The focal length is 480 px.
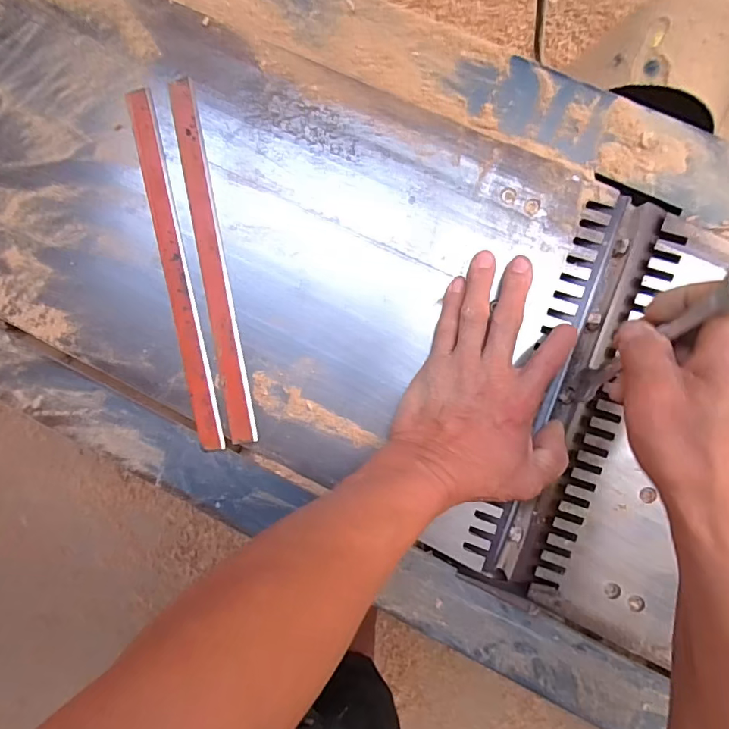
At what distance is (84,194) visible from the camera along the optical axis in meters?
0.410

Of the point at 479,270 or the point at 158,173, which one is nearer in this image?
the point at 479,270

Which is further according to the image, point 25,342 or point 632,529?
point 25,342

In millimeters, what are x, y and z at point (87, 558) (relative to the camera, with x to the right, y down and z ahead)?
(-819, 575, 1407)

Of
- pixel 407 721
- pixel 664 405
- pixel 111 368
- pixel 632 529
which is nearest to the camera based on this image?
pixel 664 405

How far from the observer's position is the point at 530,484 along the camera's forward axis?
338 millimetres

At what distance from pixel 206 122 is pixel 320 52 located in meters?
0.108

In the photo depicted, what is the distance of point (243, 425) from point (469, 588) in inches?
8.96

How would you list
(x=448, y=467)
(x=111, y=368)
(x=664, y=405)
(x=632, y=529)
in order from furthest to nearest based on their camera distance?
1. (x=111, y=368)
2. (x=632, y=529)
3. (x=448, y=467)
4. (x=664, y=405)

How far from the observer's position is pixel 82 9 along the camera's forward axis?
1.311 feet

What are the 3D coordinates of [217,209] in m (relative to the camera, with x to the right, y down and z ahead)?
(-0.122, -0.128, 0.393)

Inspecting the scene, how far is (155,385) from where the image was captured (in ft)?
1.346

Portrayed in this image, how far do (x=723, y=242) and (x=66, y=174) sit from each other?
1.736ft

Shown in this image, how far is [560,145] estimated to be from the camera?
359 mm

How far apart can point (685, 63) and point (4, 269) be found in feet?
1.868

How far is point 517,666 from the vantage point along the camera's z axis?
0.383 m

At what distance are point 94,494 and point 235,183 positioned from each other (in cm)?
126.3

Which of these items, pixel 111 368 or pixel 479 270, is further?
pixel 111 368

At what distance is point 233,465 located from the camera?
0.406 m

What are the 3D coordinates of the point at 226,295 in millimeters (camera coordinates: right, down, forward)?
(-115, -58, 398)

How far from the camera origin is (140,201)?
1.314ft

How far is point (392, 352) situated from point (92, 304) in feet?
0.882

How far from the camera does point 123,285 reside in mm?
409
